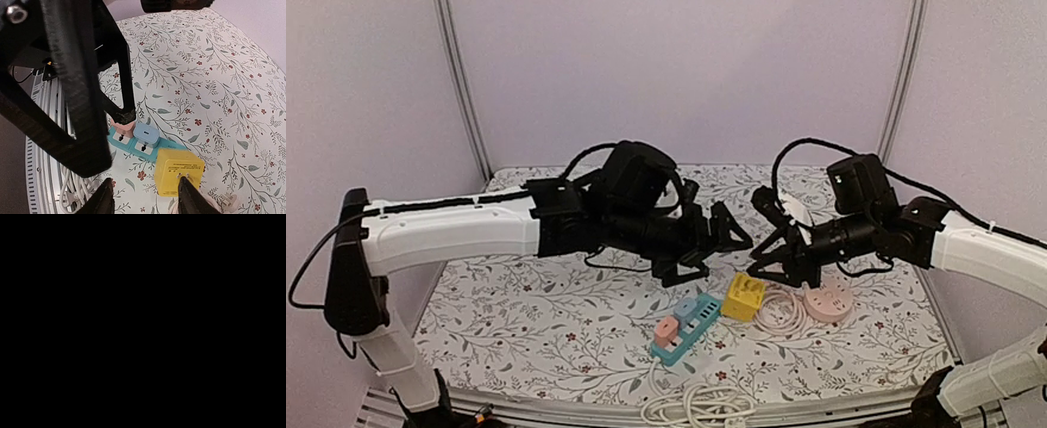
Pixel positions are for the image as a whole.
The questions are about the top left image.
Prompt: How long is the light blue adapter @ 146,135?
Response: 45 mm

Prompt: Am I right that the light blue adapter @ 146,135 is wider than 20 mm? Return a boolean.
Response: True

Prompt: How far off is the light blue adapter @ 146,135 from whoever took this picture?
Response: 248 mm

Prompt: Measure the light blue adapter @ 146,135 to the cube @ 178,171, straight line.
Response: 82 mm

